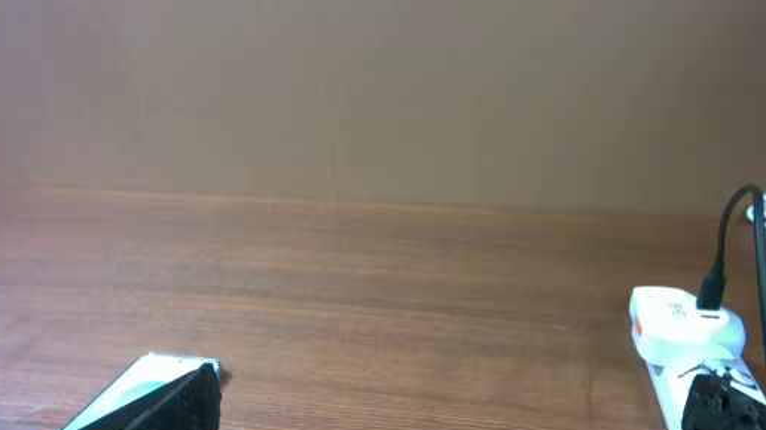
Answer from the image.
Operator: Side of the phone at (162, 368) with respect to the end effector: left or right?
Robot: left
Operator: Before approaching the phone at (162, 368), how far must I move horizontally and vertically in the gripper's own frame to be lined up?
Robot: left: 215 mm; down: 175 mm
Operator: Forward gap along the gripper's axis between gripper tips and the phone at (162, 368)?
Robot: 201 mm
